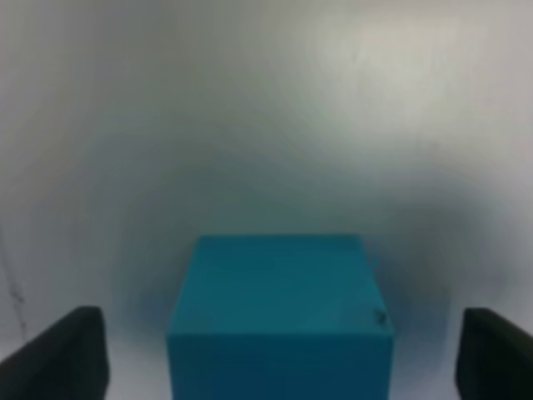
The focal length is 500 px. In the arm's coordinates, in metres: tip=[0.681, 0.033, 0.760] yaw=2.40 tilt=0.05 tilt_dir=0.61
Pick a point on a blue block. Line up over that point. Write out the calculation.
Blue block: pixel (280, 318)
Where the gripper would land: (284, 300)
Error right in the image: about -0.002 m
Error up in the image: about 0.021 m, ignoring height (the point only appears below the landing spot because of the viewpoint)
Image right, in the arm's axes = (cos(yaw), sin(yaw)) = (cos(2.40), sin(2.40)) = (-0.737, 0.675)
Image up, in the arm's axes = (-sin(yaw), cos(yaw)) = (-0.675, -0.737)
Move = error right * image right + error up * image up = -0.002 * (-0.737, 0.675) + 0.021 * (-0.675, -0.737) = (-0.013, -0.017) m
Goal = tip + move = (0.681, 0.033) + (-0.013, -0.017) = (0.668, 0.016) m
Distance to move = sqrt((-0.013)^2 + (-0.017)^2) = 0.021 m
Lined up before moving (within 0.02 m)? 0.021 >= 0.02, so no
